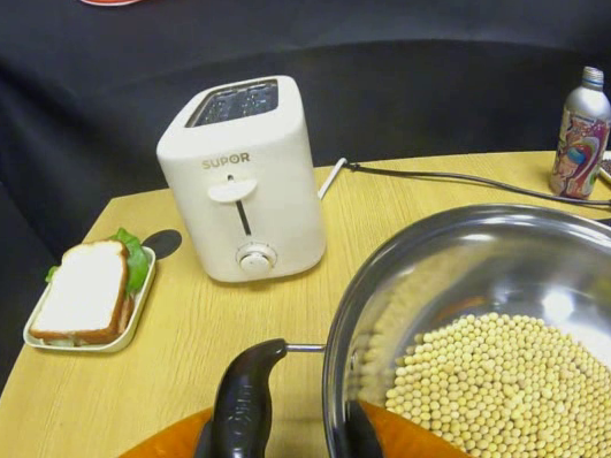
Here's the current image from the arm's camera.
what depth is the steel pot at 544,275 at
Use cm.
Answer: 21.8 centimetres
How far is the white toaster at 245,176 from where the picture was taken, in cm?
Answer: 26.3 centimetres
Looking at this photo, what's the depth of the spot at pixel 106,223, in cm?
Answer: 46.0 centimetres
